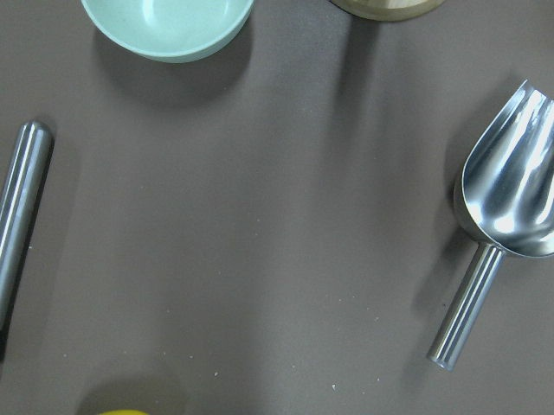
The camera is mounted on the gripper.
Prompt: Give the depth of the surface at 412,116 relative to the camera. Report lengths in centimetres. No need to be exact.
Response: ~34 centimetres.

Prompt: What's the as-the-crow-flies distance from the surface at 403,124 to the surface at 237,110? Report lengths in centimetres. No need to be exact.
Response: ~14 centimetres.

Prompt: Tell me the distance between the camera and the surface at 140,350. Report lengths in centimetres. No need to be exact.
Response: ~33 centimetres.

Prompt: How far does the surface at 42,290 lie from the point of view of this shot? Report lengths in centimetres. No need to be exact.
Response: ~33 centimetres.

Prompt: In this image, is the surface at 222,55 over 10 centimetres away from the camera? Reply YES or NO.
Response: YES.

